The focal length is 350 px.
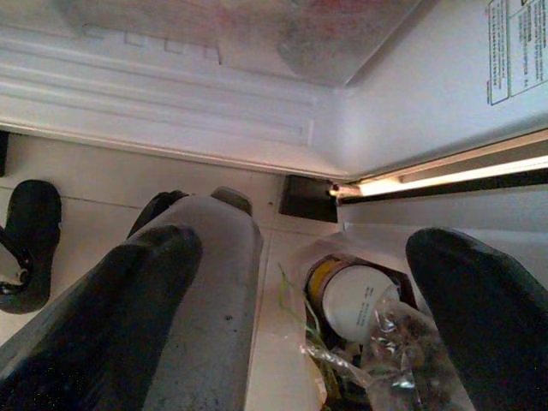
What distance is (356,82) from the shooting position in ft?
1.322

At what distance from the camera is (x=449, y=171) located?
231mm

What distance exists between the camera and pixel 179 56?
0.403 m

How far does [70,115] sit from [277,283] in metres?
0.396

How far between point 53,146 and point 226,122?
28.9cm

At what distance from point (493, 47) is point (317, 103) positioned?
0.797ft

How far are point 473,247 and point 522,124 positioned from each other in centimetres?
13.2

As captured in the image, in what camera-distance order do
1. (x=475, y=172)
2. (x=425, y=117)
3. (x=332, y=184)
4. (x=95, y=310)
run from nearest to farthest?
(x=95, y=310), (x=475, y=172), (x=425, y=117), (x=332, y=184)

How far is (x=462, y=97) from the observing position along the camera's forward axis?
0.731ft

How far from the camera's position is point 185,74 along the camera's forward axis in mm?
407

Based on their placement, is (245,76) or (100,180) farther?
(100,180)

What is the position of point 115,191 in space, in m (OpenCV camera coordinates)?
(-0.253, -0.017, 0.553)

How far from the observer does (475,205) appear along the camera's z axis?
0.207m

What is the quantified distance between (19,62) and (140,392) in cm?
45.9

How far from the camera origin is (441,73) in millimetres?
247

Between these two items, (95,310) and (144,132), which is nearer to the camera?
(95,310)

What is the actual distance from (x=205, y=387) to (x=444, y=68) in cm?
24.9

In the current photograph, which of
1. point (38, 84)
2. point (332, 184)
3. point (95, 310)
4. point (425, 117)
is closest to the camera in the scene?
point (95, 310)

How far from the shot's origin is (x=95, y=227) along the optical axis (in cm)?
56.6

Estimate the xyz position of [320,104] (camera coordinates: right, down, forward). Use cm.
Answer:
(5.9, -12.0, 42.6)

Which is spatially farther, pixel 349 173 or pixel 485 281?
pixel 349 173

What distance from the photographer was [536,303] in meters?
0.064

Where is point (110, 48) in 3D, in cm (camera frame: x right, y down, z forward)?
(-18.7, -17.7, 39.6)
